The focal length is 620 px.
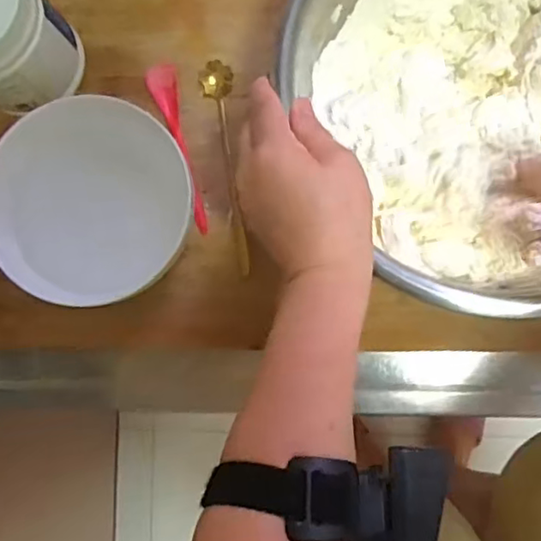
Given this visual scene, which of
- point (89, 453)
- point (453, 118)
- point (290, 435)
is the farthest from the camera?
point (89, 453)

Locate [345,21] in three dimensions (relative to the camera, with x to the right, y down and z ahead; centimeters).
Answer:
(5.5, -18.5, 45.2)

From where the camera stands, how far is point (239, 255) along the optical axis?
1.608 ft

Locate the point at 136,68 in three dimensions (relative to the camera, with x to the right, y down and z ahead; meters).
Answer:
(-0.110, -0.167, 0.510)

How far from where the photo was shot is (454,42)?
1.556ft

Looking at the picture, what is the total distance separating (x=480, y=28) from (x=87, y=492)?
947mm

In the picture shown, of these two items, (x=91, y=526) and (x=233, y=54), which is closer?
(x=233, y=54)

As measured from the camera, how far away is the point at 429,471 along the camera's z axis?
30.5 centimetres

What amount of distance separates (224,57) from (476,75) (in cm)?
19.8

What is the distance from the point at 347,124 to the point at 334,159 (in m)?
0.09

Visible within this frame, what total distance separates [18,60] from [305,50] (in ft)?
0.64

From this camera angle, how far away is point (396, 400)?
19.89 inches

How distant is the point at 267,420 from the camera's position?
30.5 cm

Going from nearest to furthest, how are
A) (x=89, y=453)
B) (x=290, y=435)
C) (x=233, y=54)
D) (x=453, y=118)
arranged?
(x=290, y=435)
(x=453, y=118)
(x=233, y=54)
(x=89, y=453)

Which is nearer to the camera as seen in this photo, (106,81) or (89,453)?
(106,81)

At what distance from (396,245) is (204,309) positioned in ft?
0.57

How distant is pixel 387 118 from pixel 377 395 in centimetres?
22.2

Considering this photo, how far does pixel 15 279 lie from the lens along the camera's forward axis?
1.454 feet

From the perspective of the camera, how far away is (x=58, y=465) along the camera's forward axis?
40.61 inches

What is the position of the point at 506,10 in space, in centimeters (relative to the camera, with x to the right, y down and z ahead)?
(17.8, -19.6, 45.8)

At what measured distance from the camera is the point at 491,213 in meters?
0.43

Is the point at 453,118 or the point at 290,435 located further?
the point at 453,118

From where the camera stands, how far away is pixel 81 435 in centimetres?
106.6
